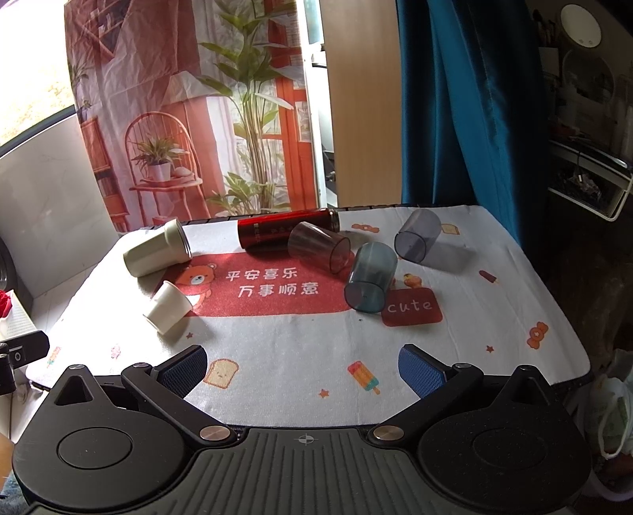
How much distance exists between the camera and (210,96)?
0.907 meters

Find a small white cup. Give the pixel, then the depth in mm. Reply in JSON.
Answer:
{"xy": [167, 308], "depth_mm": 415}

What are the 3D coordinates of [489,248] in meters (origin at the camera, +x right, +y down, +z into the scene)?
(0.377, -0.057, 0.511)

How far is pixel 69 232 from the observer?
1.459 metres

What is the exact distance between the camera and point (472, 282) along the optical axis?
0.445m

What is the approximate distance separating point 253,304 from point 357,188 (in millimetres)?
646

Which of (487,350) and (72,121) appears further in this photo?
(72,121)

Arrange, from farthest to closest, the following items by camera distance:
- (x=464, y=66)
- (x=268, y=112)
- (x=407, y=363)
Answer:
1. (x=268, y=112)
2. (x=464, y=66)
3. (x=407, y=363)

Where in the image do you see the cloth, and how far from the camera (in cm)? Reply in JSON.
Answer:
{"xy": [495, 325], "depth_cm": 36.8}

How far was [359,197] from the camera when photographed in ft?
3.165

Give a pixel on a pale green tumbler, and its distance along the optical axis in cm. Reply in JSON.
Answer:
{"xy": [157, 252], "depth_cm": 53.2}

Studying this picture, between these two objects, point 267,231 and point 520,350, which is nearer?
point 520,350

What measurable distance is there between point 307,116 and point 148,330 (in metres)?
0.819

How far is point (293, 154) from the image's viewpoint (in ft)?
3.246

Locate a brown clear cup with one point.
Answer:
(319, 247)

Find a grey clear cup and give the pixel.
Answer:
(417,235)

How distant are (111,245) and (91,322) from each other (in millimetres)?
1521

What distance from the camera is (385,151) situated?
0.767 m

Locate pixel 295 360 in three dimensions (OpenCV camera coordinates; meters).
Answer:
(-0.009, 0.109, 0.378)

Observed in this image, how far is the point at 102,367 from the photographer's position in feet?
1.244

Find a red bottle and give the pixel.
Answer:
(286, 232)

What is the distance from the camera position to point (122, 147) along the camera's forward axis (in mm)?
1124

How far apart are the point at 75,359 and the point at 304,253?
1.498 feet
